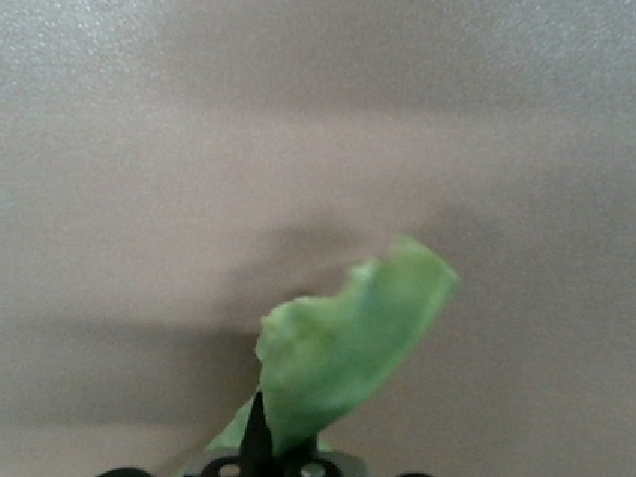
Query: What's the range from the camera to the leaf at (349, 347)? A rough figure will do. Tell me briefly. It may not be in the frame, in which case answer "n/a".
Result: The range from the camera to the leaf at (349, 347) is 14 cm.
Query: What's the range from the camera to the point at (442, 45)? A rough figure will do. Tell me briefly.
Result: The camera is separated from the point at (442, 45) by 14 cm.
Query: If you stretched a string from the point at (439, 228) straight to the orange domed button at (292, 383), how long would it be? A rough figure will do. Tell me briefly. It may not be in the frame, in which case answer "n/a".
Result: n/a
